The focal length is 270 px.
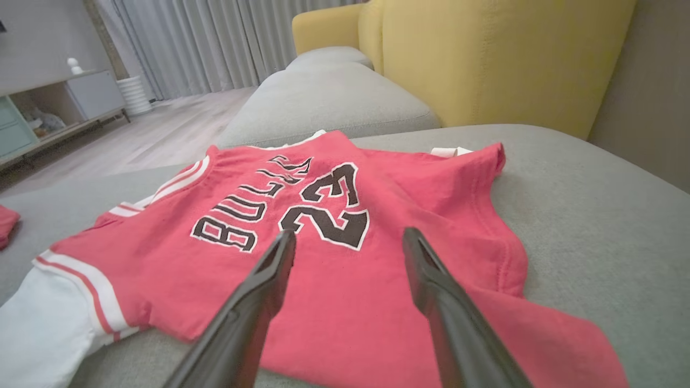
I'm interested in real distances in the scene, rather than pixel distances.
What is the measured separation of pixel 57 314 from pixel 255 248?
15.2cm

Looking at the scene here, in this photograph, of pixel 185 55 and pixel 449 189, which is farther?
pixel 185 55

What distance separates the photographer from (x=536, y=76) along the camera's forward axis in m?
0.506

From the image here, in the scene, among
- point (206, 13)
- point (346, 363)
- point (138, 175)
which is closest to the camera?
point (346, 363)

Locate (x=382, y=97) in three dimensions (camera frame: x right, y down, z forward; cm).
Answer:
(10.1, -32.0, 72.0)

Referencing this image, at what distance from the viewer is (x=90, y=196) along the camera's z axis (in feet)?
1.164

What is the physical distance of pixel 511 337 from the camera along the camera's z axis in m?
0.134

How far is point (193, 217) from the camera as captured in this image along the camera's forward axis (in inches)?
9.92

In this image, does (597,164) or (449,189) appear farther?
(597,164)

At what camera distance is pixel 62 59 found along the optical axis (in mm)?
2186

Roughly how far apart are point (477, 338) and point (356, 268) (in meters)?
0.130

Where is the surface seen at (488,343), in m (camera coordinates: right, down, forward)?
(0.033, 0.030, 0.061)

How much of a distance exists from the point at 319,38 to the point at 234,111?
105.3cm

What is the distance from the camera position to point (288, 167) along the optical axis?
0.316 meters

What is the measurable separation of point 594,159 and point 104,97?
3.209m

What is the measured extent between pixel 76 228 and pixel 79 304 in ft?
0.486

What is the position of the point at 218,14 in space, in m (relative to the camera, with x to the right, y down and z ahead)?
(-1.427, -2.267, 2.918)

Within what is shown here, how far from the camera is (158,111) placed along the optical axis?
274.4 centimetres

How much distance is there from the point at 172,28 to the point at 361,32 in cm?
236.7

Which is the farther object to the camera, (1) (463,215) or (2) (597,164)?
(2) (597,164)

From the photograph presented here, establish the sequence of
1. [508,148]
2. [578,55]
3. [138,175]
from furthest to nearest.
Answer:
[578,55], [138,175], [508,148]

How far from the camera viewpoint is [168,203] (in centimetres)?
26.2

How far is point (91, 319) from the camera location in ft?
0.553
